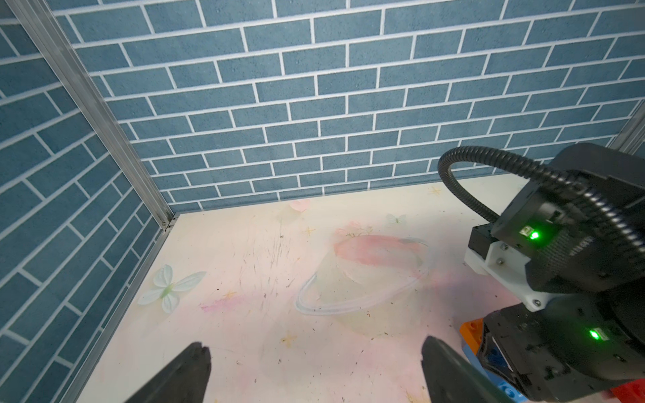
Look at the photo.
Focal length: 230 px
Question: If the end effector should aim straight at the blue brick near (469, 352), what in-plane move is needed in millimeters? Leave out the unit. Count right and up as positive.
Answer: (193, -181)

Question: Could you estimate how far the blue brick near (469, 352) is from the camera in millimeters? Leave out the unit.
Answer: 281

